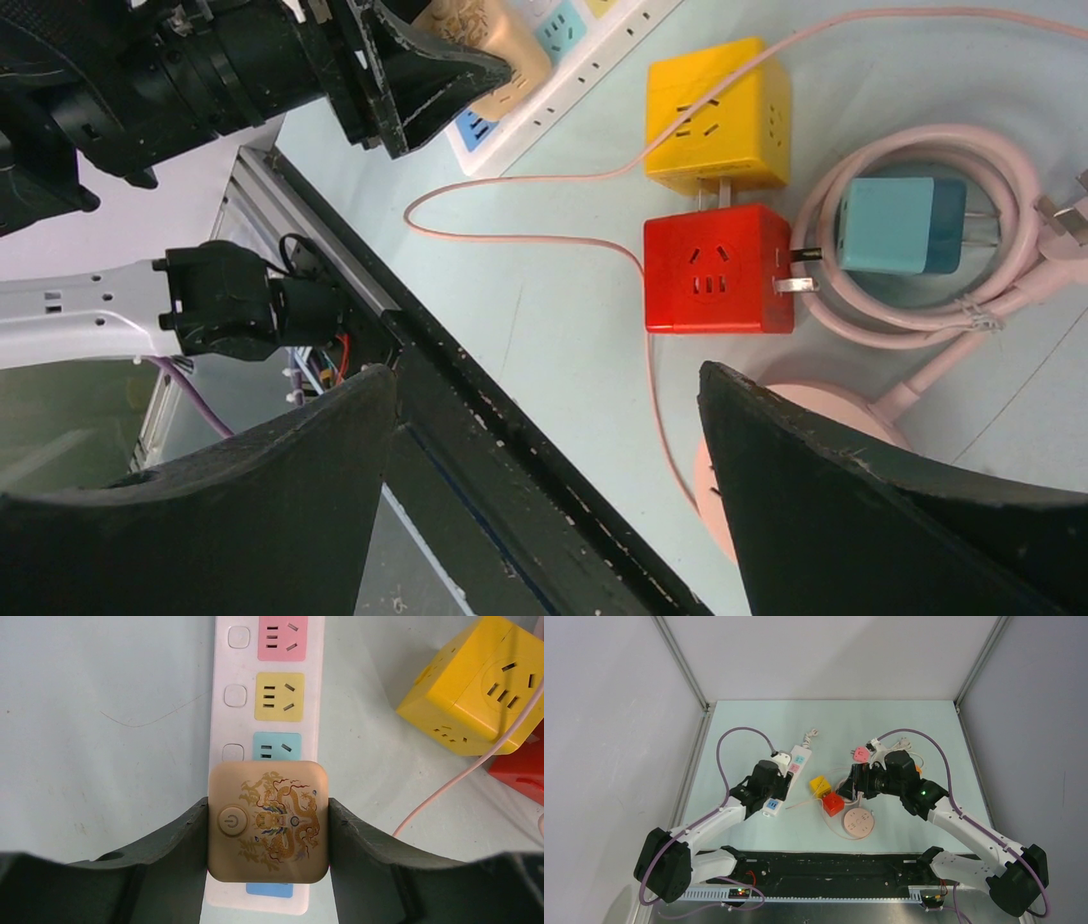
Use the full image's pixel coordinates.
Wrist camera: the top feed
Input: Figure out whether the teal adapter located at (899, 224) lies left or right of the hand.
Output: right
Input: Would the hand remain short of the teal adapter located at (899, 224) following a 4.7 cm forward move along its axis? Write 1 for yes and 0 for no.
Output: 1
